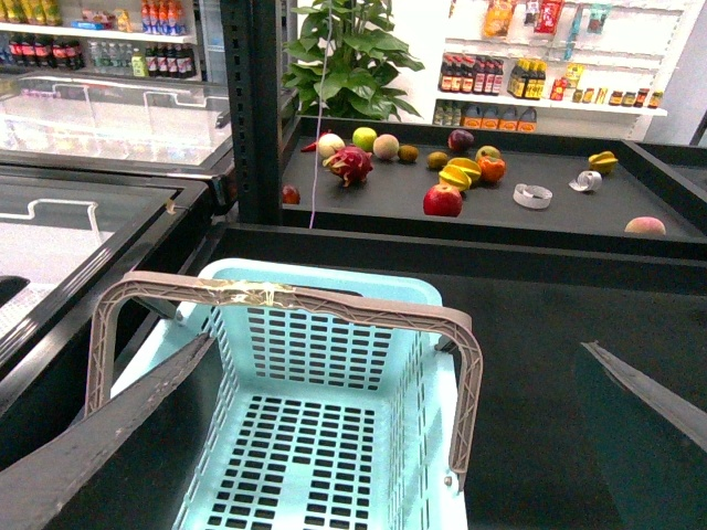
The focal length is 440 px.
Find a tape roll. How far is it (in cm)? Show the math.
Pixel: (536, 198)
Endpoints: (514, 192), (550, 201)
Size in the image = sqrt((550 - 514)^2 + (201 - 192)^2) = 37 px
Actual size: about 10.5 cm
Distance from the camera = focal length * actual size / size in the image = 440 * 10.5 / 37 = 124.9 cm
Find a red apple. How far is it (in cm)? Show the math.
Pixel: (443, 199)
Endpoints: (424, 198), (462, 201)
Size in the image = sqrt((462 - 424)^2 + (201 - 198)^2) = 38 px
Actual size: about 9.4 cm
Distance from the camera = focal length * actual size / size in the image = 440 * 9.4 / 38 = 108.8 cm
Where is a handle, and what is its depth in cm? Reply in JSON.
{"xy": [371, 311], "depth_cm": 30.8}
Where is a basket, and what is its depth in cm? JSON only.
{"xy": [343, 427], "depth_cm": 59.8}
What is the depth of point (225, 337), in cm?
55.6
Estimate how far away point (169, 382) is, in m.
0.082
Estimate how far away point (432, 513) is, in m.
0.346
